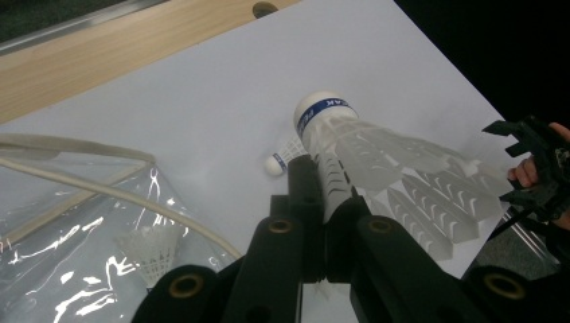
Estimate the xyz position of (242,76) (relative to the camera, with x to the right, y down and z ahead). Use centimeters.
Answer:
(-6.2, -12.4, 42.2)

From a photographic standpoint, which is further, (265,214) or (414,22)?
(414,22)

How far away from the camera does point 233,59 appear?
0.426 meters

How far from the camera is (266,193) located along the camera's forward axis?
37.7 cm

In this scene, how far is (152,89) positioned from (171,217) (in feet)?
0.944

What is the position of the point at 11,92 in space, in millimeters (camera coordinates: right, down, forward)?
(-326, -83, 345)

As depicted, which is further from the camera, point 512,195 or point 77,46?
point 77,46

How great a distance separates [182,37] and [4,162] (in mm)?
353

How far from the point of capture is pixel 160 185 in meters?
0.343

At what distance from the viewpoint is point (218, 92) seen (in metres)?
0.403

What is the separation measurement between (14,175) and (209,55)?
267 millimetres

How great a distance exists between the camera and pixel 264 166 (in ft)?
1.271

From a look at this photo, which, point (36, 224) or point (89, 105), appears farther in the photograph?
point (89, 105)

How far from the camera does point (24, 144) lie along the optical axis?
0.564ft

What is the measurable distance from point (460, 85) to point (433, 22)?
149mm

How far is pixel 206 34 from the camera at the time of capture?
453 millimetres

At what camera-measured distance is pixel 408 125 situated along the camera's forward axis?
18.91 inches

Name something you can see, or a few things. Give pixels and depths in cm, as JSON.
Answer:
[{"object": "bag", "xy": [152, 250], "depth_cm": 31.9}]
